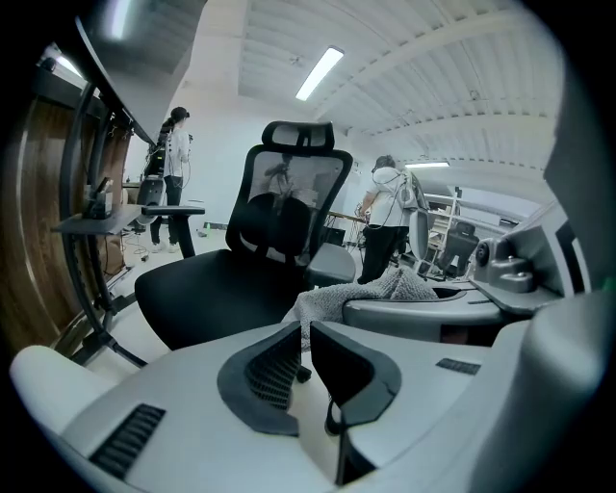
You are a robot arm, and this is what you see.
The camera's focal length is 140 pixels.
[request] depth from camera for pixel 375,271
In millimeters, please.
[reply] 1280 millimeters
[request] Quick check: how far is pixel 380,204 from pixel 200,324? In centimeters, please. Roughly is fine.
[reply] 143 centimeters
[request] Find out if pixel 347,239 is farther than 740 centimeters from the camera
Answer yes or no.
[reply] No
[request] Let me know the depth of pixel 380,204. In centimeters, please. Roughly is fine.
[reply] 123 centimeters
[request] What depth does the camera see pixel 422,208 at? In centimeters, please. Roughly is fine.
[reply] 112 centimeters
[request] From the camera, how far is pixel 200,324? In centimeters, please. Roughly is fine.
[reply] 25 centimeters
